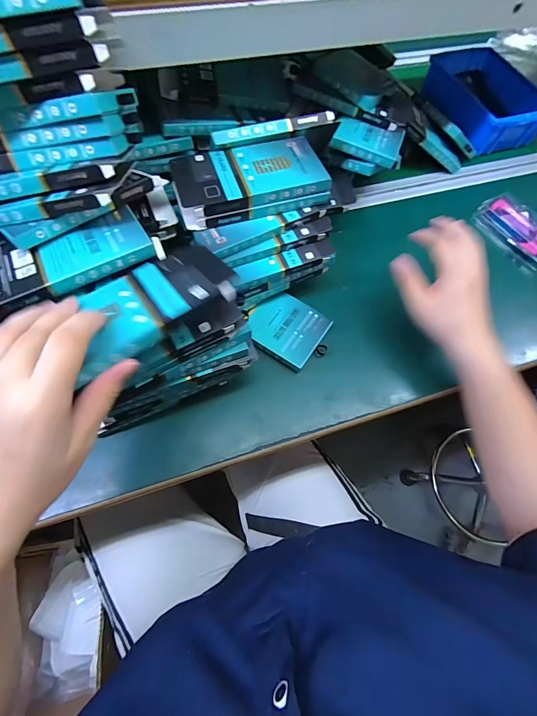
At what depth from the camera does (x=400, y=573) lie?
0.783 ft

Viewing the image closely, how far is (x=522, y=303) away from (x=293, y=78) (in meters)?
0.504

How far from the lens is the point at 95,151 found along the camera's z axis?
26.8 cm

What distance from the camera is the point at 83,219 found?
291 millimetres

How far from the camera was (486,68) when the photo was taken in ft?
1.943

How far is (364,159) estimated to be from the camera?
16.29 inches

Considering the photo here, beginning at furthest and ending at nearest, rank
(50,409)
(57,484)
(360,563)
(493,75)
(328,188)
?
1. (493,75)
2. (328,188)
3. (360,563)
4. (57,484)
5. (50,409)

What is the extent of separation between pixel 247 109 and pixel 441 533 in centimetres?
107.9

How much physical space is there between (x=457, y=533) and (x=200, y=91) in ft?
3.644

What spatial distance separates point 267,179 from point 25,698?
3.450ft

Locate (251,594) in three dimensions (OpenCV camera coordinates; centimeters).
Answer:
(-1.4, 19.1, 26.6)

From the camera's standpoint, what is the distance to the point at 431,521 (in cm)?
94.3

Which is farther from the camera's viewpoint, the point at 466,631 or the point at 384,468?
the point at 384,468

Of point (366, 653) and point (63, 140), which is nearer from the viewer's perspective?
point (366, 653)

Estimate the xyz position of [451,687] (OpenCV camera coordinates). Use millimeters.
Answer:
(88, 159, 159)

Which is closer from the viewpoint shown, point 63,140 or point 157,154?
point 63,140

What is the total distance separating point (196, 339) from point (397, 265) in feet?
0.785

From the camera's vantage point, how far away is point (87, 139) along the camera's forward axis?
262 millimetres

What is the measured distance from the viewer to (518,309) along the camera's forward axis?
1.875ft

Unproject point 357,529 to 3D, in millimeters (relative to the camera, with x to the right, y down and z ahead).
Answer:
(85, 163, 315)

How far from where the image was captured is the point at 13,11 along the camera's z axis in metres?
0.200

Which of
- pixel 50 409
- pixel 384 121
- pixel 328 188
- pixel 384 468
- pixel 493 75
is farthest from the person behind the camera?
pixel 384 468

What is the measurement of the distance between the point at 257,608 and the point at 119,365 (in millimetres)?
206
